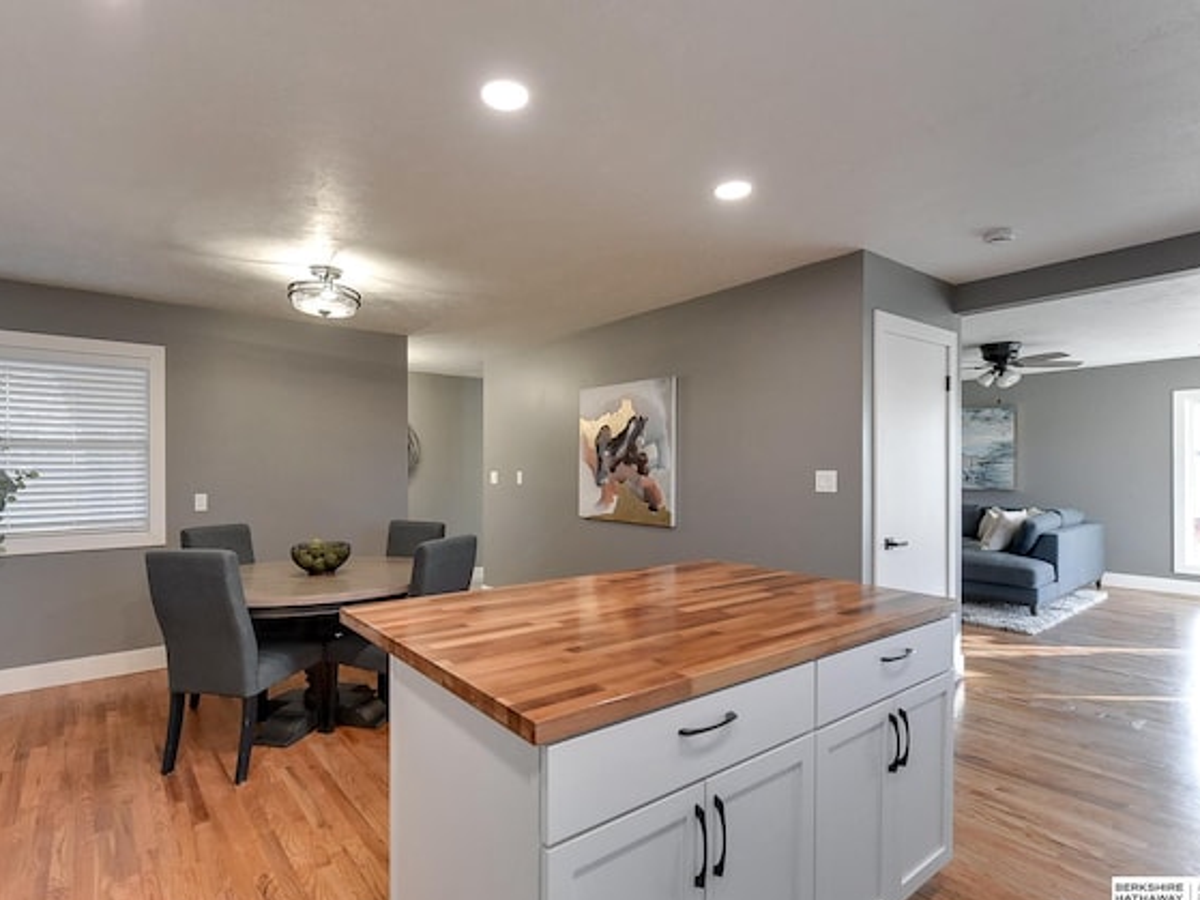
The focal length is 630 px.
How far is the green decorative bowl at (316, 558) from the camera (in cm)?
319.3
